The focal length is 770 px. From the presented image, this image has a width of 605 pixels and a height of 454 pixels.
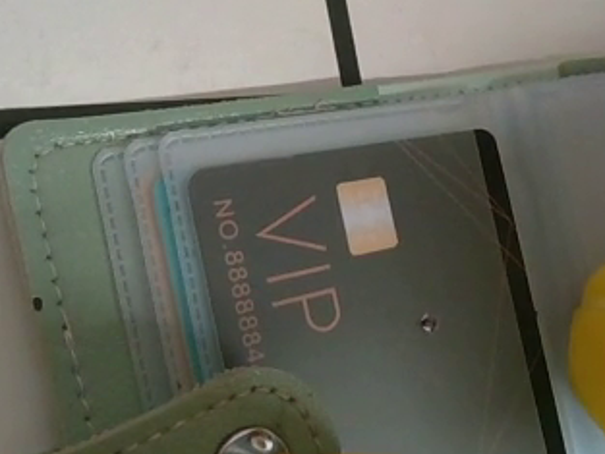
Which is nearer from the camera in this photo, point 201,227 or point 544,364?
point 201,227

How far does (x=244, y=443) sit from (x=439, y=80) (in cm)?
7.0

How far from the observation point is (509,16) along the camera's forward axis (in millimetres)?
144

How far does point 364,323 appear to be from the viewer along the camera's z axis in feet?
0.370

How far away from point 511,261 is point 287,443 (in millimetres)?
55

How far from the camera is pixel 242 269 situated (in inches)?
4.19

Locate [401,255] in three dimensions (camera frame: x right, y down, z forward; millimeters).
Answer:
(15, 4, 117)

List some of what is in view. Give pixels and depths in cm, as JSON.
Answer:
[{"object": "soft grey-green folding card holder", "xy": [47, 252], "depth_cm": 10.0}, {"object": "dark rectangular VIP credit card", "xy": [375, 310], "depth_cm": 11.4}]

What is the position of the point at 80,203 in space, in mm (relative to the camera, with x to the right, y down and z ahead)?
(-29, -3, 101)

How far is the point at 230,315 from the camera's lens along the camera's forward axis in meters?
0.105

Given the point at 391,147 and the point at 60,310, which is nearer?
the point at 60,310

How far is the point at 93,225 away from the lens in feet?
0.330

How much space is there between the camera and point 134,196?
0.337 ft

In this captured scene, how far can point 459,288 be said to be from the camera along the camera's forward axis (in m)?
0.121

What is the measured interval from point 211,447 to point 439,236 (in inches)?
2.06

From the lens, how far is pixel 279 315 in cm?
10.7
